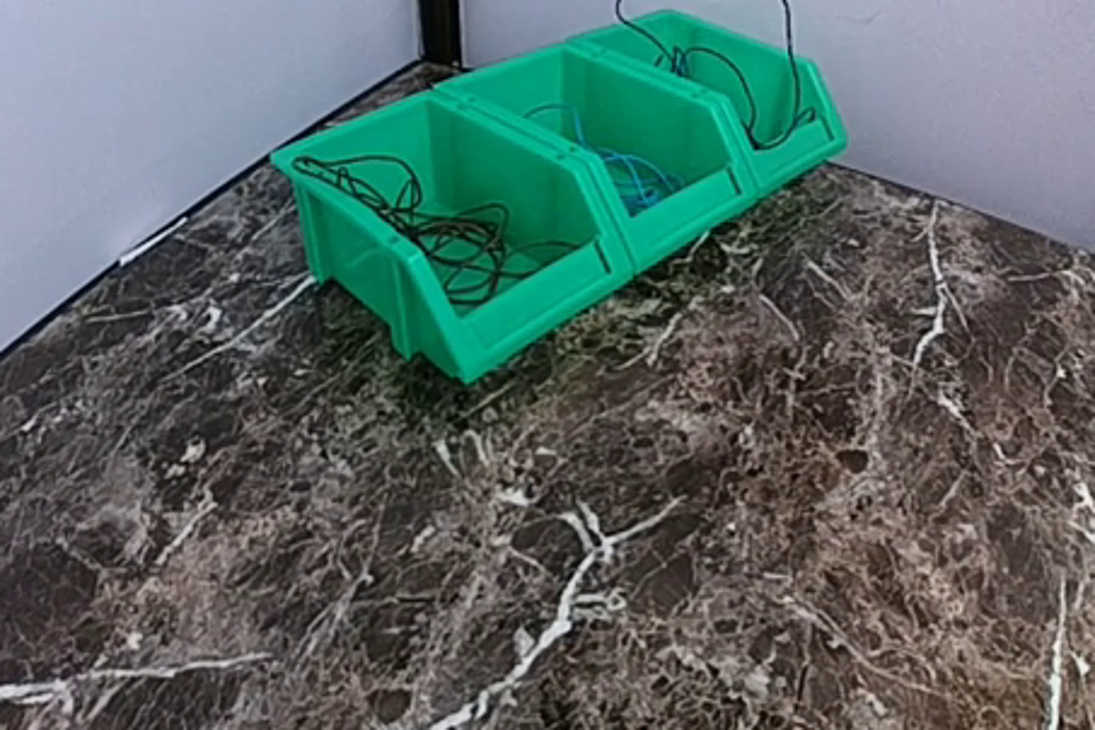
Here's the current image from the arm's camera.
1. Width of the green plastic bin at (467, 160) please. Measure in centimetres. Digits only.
16.2
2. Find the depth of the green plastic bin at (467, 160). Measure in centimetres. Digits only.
50.7
